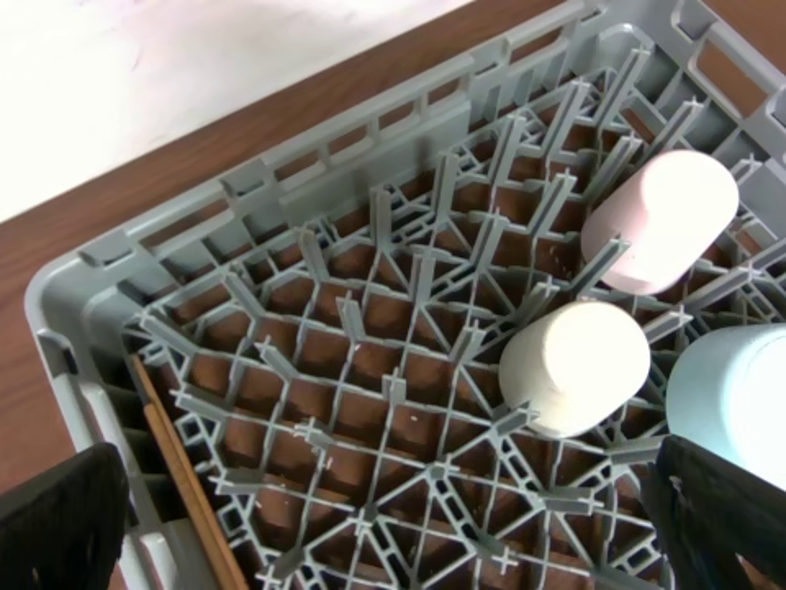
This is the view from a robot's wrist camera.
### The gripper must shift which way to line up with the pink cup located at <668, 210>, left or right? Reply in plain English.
Should be right.

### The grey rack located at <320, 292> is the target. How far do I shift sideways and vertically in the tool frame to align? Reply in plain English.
Go 4.6 centimetres to the left and 9.5 centimetres down.

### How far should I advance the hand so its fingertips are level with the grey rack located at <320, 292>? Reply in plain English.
Roughly 29.1 centimetres.

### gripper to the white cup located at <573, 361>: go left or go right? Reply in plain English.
Right, I think.

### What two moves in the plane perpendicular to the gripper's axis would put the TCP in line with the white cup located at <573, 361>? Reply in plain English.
Aligning the claw with the white cup located at <573, 361> in gripper coordinates takes 10.2 centimetres to the right and 7.7 centimetres down.

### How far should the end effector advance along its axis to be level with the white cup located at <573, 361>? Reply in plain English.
Approx. 16.8 centimetres.

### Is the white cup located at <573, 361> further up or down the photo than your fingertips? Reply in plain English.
In the photo, the white cup located at <573, 361> appears further up.

